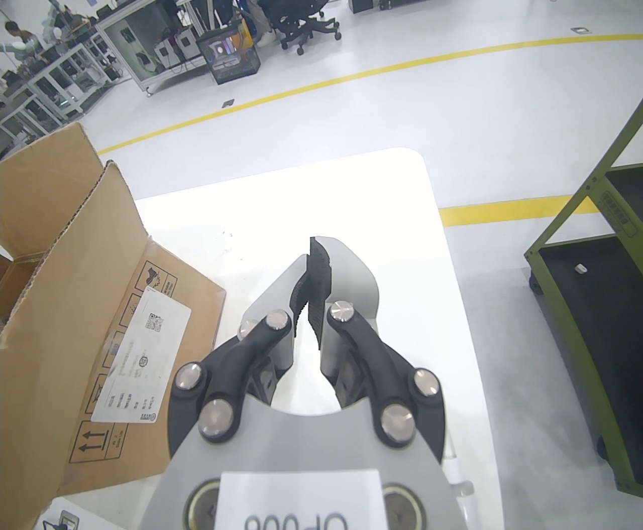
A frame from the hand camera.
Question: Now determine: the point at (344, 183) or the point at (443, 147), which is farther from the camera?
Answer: point at (443, 147)

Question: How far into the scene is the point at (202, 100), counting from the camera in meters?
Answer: 2.37

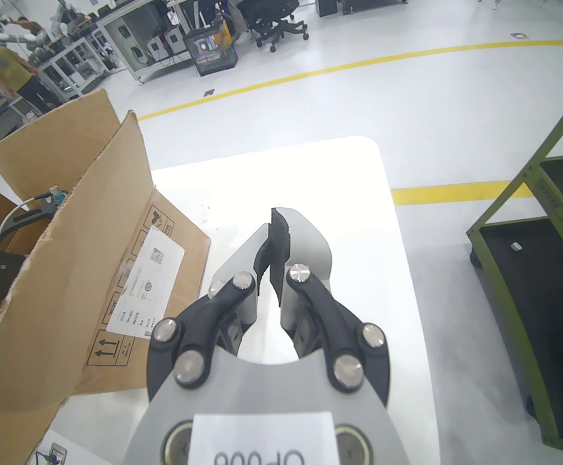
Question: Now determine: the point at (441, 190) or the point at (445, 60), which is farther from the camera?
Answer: point at (445, 60)

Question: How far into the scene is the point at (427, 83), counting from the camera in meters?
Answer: 1.40

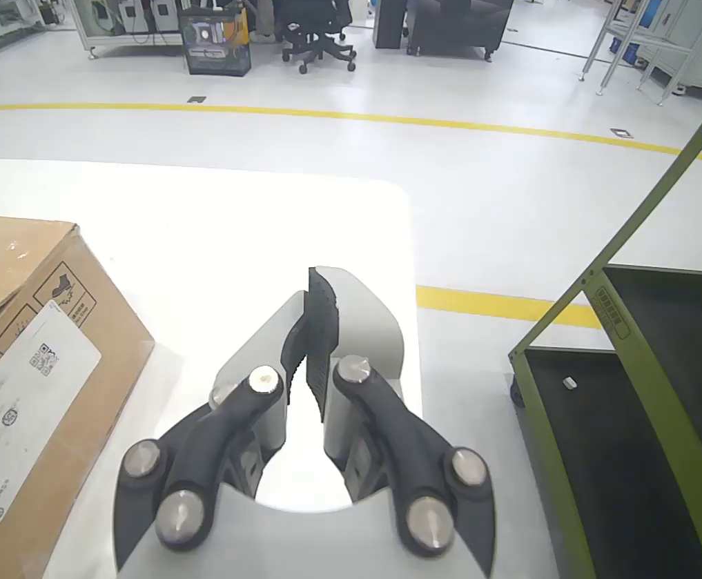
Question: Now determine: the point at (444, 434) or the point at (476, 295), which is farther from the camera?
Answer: point at (476, 295)

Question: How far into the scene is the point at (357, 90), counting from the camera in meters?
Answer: 2.37

